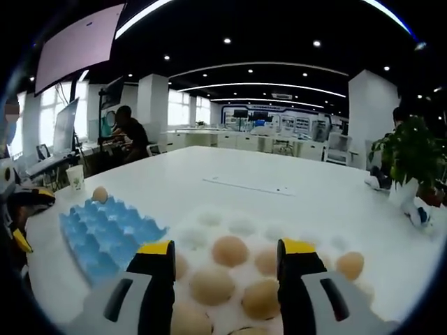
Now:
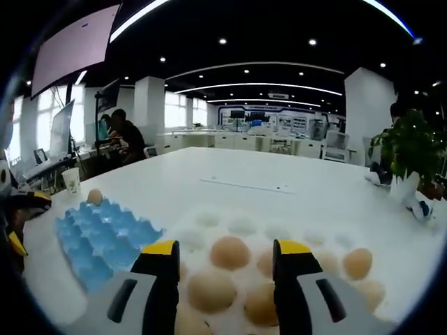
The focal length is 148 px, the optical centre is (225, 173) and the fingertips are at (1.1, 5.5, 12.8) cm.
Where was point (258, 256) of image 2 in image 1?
[256, 255]
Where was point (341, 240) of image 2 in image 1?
[337, 243]
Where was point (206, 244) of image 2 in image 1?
[208, 242]
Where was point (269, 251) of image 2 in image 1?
[270, 251]
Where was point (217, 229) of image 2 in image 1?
[219, 229]
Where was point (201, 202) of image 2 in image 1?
[203, 201]
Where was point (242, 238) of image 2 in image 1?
[242, 238]
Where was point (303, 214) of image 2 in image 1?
[302, 216]
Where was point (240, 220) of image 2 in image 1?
[240, 220]
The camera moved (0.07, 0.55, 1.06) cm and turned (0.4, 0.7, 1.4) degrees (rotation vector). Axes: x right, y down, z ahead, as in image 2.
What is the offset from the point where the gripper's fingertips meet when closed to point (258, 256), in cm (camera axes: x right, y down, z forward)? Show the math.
In image 1: (256, 255)
Lens distortion: too large to triangulate
Depth by eye ≈ 14.1 cm
Right of the camera ≈ 3.6 cm
Down from the camera ≈ 9.1 cm
From the fingertips = (right, down, depth) - fingertips = (3.6, 9.1, 14.1) - (1.1, 5.5, 12.8) = (2.5, 3.6, 1.3) cm
Between the fingers? no
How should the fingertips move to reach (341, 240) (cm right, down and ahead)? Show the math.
In image 1: (337, 243)
Lens distortion: too large to triangulate
Depth by eye ≈ 14.6 cm
Right of the camera ≈ 16.6 cm
Down from the camera ≈ 9.6 cm
From the fingertips = (right, down, depth) - fingertips = (16.6, 9.6, 14.6) - (1.1, 5.5, 12.8) = (15.5, 4.1, 1.8) cm
Between the fingers? no
